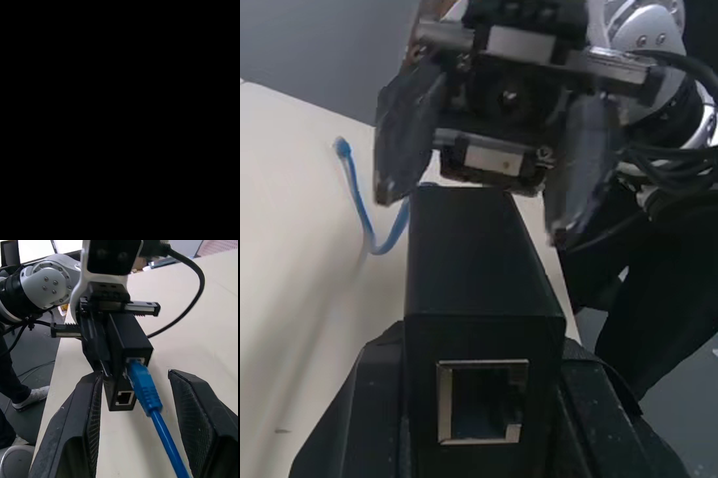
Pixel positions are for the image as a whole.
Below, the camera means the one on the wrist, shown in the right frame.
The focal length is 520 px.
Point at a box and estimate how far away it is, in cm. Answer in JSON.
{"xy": [477, 376], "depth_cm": 7.0}
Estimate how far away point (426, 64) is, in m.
0.147
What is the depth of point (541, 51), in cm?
14.8
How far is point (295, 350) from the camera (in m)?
0.269
